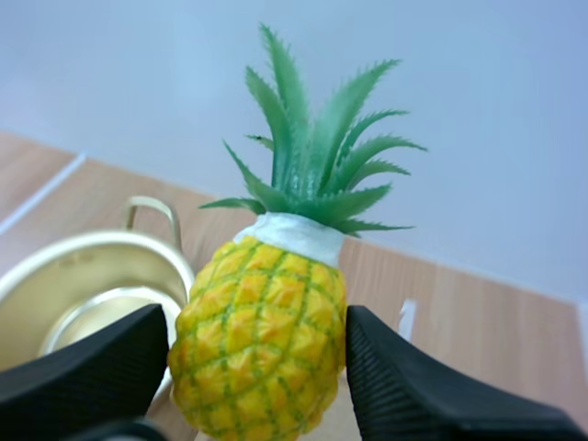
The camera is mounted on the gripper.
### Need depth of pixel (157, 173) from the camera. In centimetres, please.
45.5 centimetres, roughly.

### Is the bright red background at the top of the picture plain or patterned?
The background at the top is not red; it is a plain pale bluish grey.

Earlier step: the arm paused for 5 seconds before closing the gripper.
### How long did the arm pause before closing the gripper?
5 seconds

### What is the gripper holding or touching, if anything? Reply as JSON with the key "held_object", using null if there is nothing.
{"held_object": "toy pineapple"}

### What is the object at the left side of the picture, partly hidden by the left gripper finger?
A pale gold pot with a loop handle

